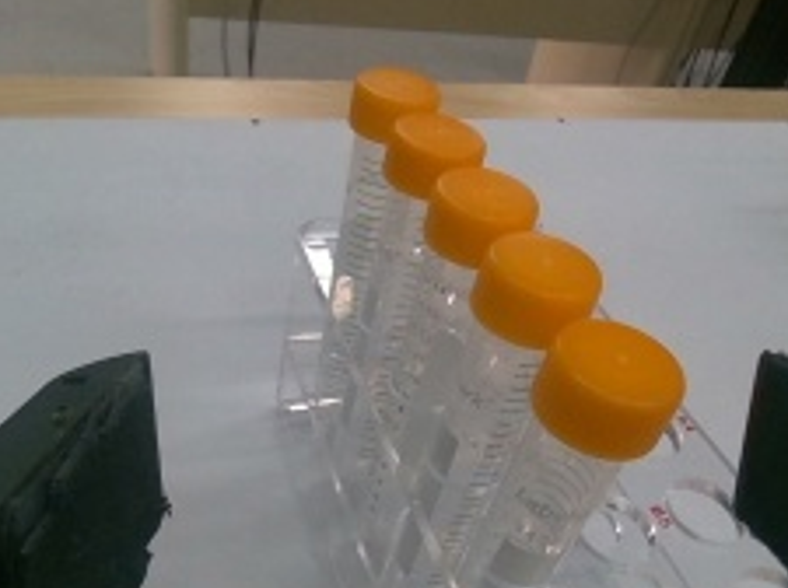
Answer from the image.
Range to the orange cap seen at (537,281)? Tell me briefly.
Approximately 125 mm.

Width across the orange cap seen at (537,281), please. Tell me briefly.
Maybe 19 mm.

